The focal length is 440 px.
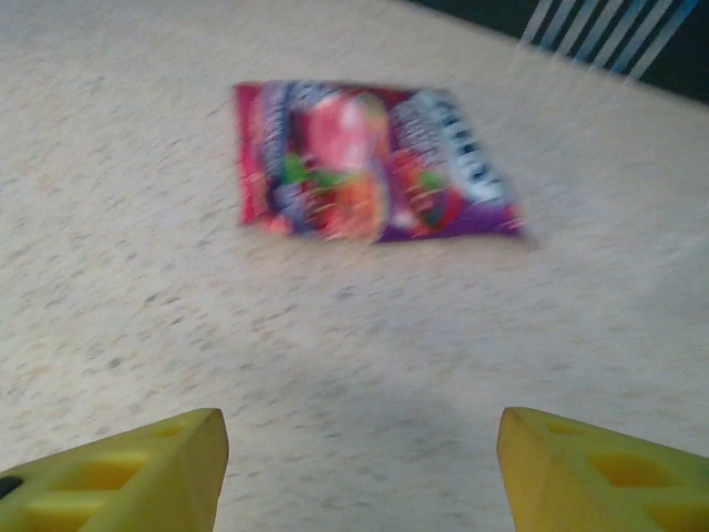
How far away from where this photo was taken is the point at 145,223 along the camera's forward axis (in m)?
0.21

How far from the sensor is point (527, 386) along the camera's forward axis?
201 mm

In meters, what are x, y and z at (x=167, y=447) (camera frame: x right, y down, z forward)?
(-0.032, 0.030, 0.074)

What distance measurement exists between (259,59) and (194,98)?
0.07m

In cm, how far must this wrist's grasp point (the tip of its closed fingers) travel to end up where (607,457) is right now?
4.6

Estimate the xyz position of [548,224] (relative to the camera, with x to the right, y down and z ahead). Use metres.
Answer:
(0.121, -0.029, 0.270)

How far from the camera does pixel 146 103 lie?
261 mm

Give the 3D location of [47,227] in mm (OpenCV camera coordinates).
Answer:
(-143, -20, 199)

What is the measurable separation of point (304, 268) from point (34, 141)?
16.0cm

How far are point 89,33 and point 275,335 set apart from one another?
0.26 metres

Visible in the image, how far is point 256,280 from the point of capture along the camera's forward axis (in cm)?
20.5

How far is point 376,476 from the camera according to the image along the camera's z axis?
0.17 meters

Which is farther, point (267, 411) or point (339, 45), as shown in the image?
point (339, 45)

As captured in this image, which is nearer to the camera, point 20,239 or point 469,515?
point 469,515

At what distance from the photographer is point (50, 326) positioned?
17.3cm

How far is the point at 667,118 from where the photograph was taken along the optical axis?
389mm

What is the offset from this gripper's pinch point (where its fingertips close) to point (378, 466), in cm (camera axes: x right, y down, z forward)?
(0.7, 4.1, 7.5)

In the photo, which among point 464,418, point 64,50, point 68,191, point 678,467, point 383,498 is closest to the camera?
point 678,467

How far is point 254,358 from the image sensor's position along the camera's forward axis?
0.18 meters

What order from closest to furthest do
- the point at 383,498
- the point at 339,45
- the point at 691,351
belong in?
the point at 383,498
the point at 691,351
the point at 339,45

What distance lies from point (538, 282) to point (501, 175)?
0.280 ft

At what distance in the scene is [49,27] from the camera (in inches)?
11.25

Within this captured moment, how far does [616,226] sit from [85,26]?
383 millimetres

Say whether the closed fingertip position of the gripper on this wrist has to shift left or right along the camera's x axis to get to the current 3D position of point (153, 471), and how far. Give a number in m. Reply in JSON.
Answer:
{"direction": "left", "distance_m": 0.032}

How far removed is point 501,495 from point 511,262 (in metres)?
0.12

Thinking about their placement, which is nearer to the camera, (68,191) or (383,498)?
(383,498)

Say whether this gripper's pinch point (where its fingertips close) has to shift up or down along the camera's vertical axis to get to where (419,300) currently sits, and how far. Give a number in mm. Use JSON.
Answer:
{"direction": "up", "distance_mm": 19}
